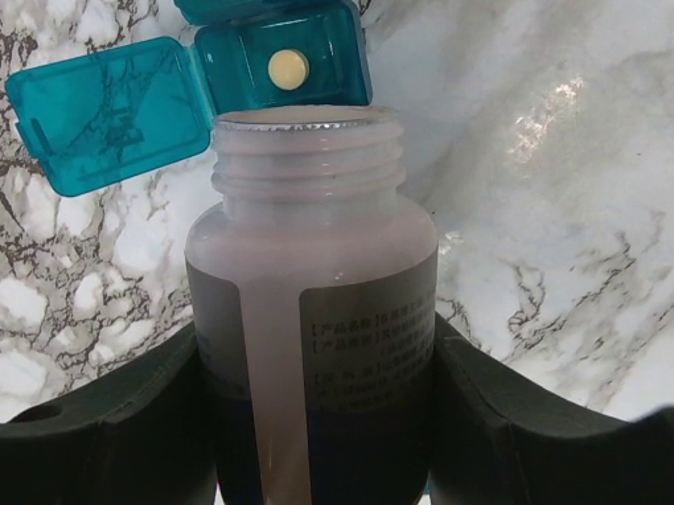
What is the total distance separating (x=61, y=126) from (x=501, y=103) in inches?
4.27

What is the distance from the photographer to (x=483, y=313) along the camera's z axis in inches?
6.93

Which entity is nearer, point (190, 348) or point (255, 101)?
point (190, 348)

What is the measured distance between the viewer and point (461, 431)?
8.6cm

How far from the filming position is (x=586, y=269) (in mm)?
161

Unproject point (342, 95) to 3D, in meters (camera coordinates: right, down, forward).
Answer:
(0.002, -0.040, 0.132)

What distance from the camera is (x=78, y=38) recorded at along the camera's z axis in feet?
0.483

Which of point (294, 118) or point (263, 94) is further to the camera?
point (263, 94)

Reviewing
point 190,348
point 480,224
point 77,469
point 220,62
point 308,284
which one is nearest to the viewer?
point 77,469

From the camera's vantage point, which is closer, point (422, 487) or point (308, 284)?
point (308, 284)

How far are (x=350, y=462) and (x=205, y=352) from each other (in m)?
0.034

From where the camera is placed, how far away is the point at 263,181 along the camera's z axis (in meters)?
0.085

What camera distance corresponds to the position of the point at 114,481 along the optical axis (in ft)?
0.238

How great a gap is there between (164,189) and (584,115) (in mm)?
128

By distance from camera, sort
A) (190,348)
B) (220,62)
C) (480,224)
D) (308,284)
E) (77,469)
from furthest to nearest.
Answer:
(480,224)
(220,62)
(190,348)
(308,284)
(77,469)

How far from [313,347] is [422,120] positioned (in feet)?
0.272

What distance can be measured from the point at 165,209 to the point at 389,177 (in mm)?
106

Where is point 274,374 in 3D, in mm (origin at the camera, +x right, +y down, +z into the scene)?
(-11, 21, 90)

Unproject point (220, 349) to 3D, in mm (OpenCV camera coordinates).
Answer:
(-21, 18, 94)

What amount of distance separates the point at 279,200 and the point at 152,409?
40 mm

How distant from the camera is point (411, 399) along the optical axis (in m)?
0.100

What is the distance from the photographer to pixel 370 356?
9.0 cm

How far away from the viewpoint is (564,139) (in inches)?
5.57
